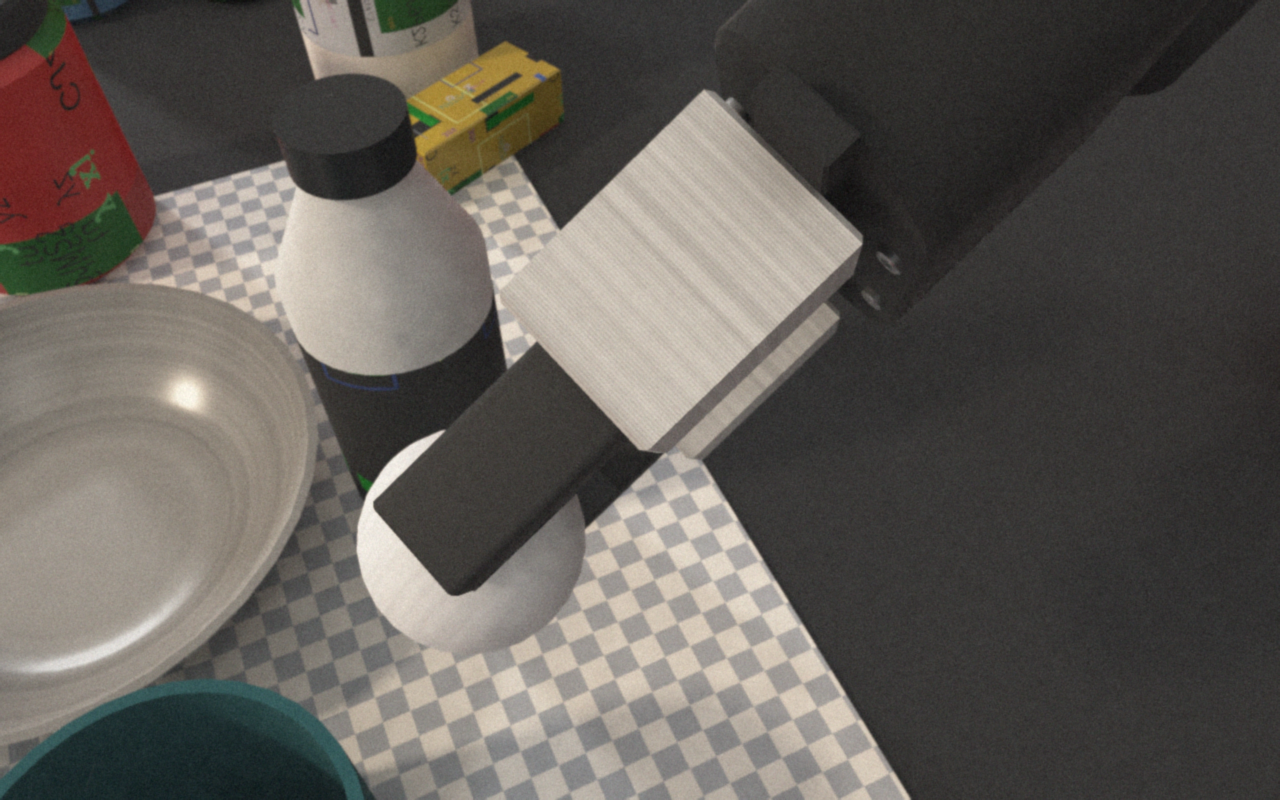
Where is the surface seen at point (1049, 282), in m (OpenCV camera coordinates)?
(0.162, -0.047, 0.407)

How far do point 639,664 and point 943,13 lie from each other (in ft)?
0.726

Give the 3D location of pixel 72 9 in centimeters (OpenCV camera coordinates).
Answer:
(-28.6, -19.7, 51.8)

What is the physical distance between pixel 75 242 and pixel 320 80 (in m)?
0.204

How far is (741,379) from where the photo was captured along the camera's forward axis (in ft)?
0.503

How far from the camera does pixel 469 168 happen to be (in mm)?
439

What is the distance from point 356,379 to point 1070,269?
11.43 inches

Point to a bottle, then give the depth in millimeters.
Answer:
[380, 274], 244 millimeters

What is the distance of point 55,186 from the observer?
0.371m

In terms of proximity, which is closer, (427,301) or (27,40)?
(427,301)

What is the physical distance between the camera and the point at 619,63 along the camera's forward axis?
504 millimetres

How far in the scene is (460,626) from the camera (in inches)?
6.56

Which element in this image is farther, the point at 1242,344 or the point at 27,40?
the point at 1242,344

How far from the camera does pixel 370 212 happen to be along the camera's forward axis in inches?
9.37

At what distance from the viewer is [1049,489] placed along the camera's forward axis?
13.63 inches

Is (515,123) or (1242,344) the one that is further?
(515,123)

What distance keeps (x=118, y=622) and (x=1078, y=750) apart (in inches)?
11.23

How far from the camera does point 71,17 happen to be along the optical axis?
0.521 meters
